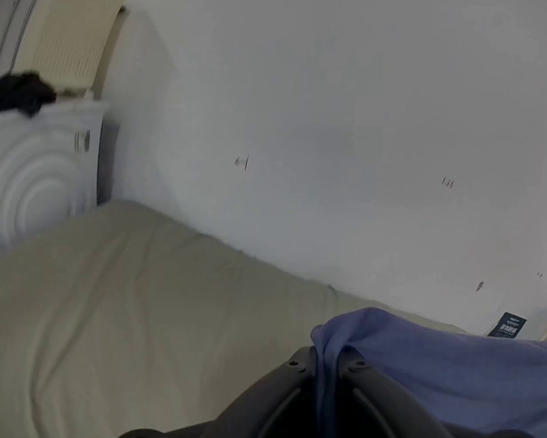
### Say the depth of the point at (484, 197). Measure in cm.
approx. 62.0 centimetres

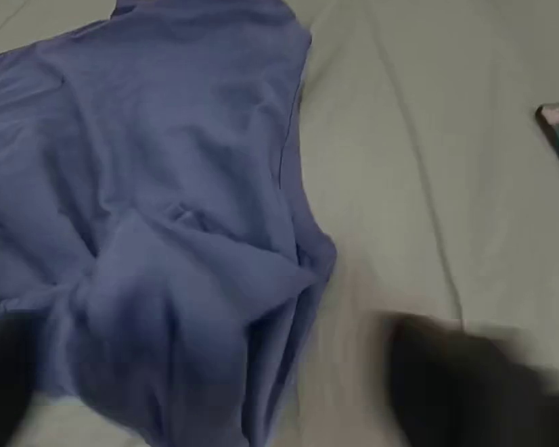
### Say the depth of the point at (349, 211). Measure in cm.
approx. 25.2 centimetres

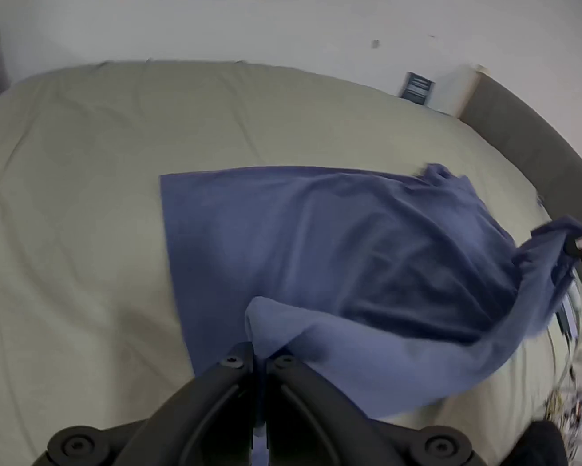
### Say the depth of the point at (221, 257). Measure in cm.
approx. 25.3 centimetres

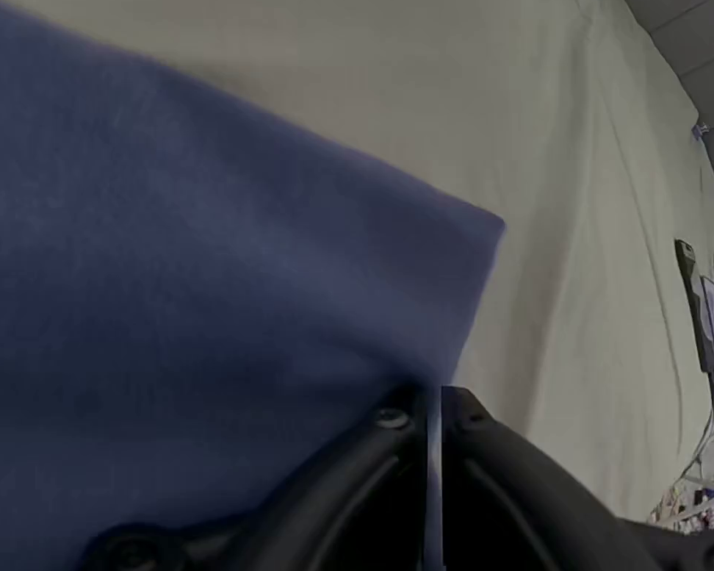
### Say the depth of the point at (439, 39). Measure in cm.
approx. 21.9 centimetres

